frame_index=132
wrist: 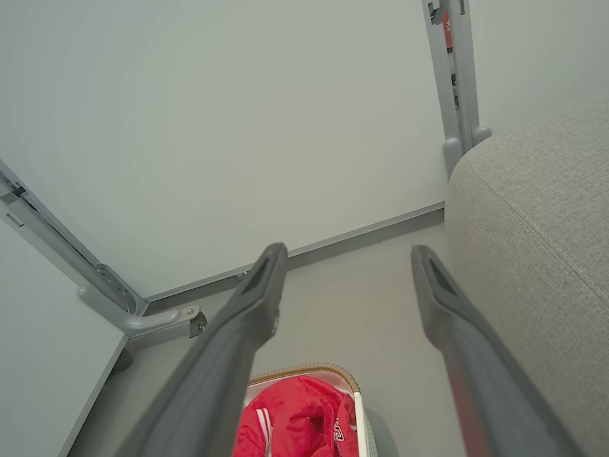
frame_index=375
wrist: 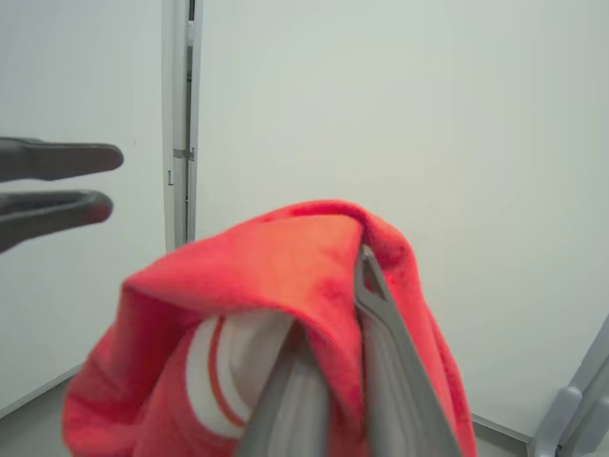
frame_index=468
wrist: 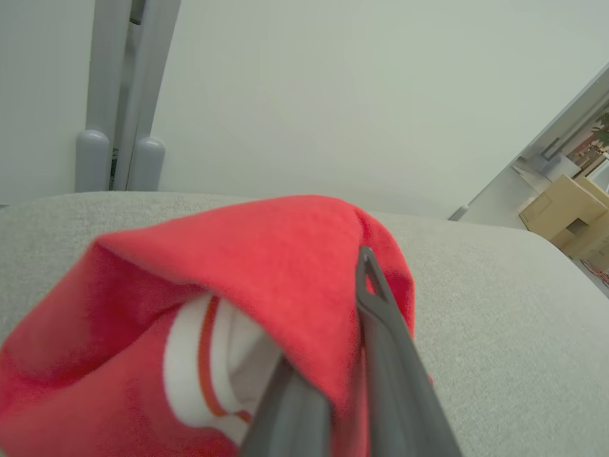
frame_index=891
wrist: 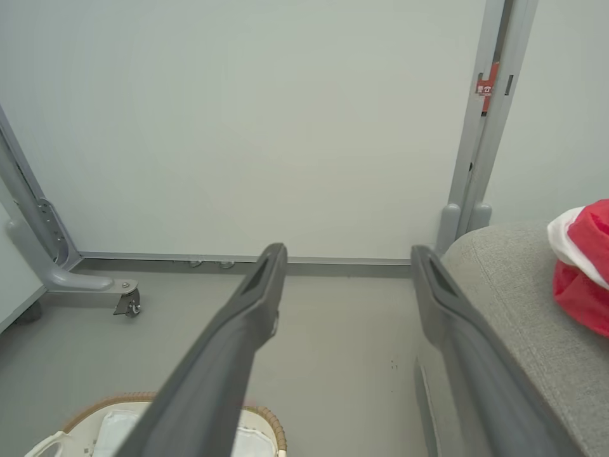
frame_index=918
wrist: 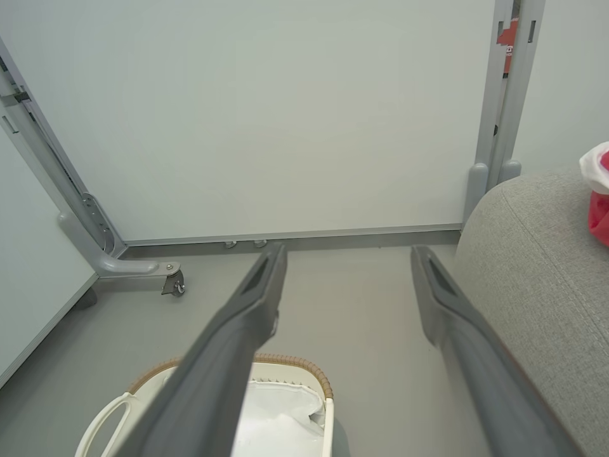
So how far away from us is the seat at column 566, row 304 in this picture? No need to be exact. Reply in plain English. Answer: Estimated at 243 millimetres.
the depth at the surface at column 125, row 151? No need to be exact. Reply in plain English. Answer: Its depth is about 837 millimetres.
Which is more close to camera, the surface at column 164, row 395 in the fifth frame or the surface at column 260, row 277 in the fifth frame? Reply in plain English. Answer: That's the surface at column 164, row 395 in the fifth frame.
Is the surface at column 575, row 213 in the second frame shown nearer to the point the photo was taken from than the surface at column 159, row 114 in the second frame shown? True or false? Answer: true
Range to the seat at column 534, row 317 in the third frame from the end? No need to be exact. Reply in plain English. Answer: Roughly 357 millimetres.
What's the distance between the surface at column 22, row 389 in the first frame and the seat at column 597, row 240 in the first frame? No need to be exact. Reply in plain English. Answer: Looks like 968 millimetres.
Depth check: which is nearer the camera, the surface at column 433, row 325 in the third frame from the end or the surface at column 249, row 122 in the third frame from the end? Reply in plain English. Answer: It looks like the surface at column 433, row 325 in the third frame from the end is nearer.
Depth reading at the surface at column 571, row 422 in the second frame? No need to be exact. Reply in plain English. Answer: Depth: 556 millimetres.
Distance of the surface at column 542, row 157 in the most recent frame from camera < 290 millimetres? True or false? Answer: false
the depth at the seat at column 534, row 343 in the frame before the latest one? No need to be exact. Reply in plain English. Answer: The seat at column 534, row 343 in the frame before the latest one sits about 253 millimetres away.
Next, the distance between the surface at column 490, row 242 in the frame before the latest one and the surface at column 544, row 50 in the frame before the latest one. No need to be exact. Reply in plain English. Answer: They're about 412 millimetres apart.
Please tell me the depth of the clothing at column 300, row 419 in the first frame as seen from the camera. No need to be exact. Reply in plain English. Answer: About 420 millimetres.
